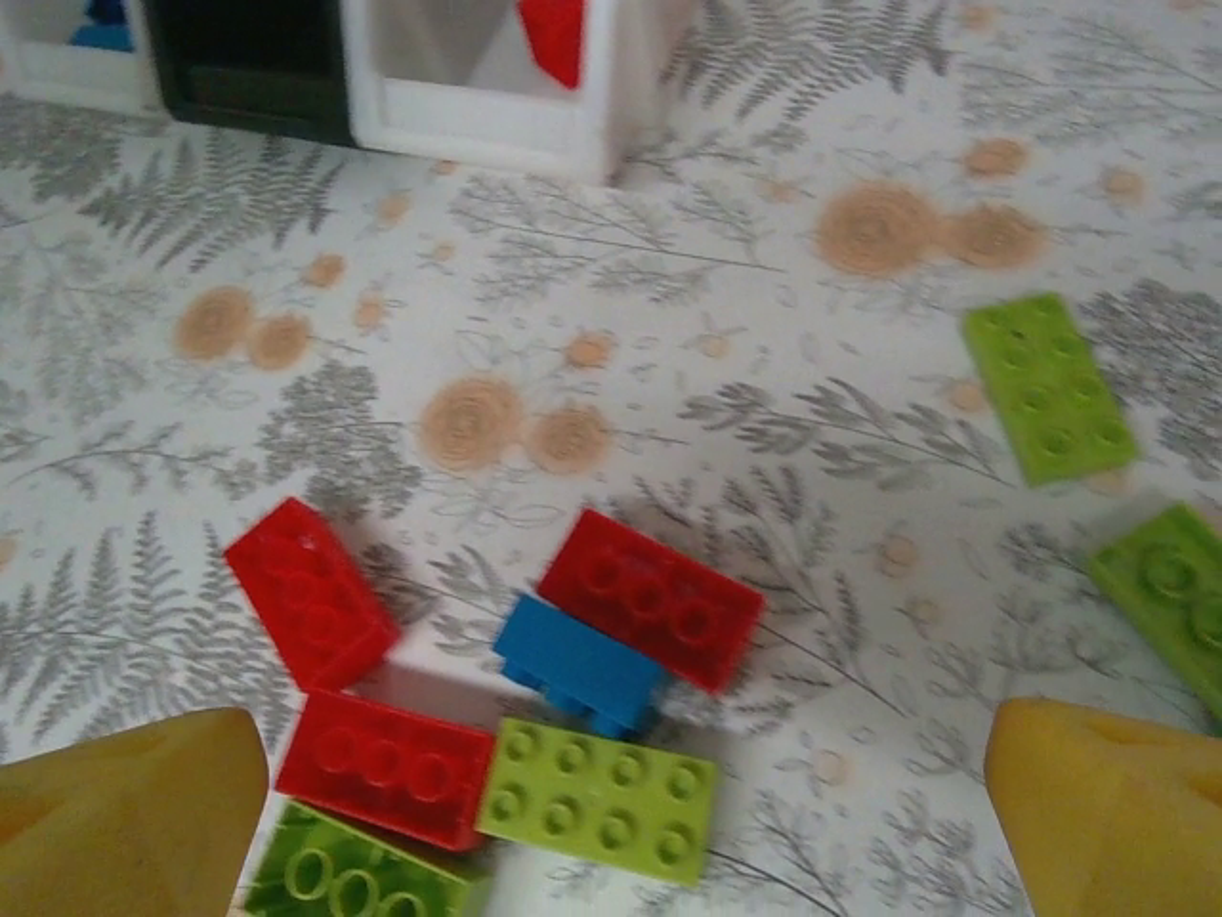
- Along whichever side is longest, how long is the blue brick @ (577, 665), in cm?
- Approx. 4.8 cm
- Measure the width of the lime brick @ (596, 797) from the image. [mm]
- Approx. 31 mm
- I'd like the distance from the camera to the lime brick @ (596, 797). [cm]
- Approx. 20.6 cm
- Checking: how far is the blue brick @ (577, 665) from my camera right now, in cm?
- Approx. 21.0 cm
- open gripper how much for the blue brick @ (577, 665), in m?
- Approx. 0.025 m
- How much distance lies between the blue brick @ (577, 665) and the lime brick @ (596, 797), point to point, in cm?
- Approx. 3.6 cm
